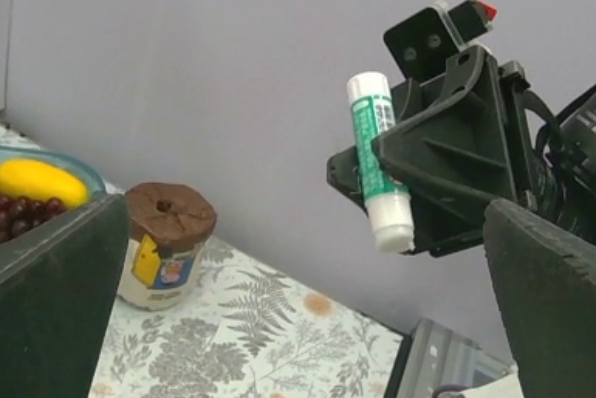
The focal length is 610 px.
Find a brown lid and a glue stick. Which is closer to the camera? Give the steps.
Brown lid: at (172, 214), depth ≈ 71.9 cm
Glue stick: at (386, 195), depth ≈ 25.2 cm
Compare the depths: 25.2 < 71.9
Closer to the camera: glue stick
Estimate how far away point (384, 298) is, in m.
0.869
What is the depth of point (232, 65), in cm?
82.1
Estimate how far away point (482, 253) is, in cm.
81.2
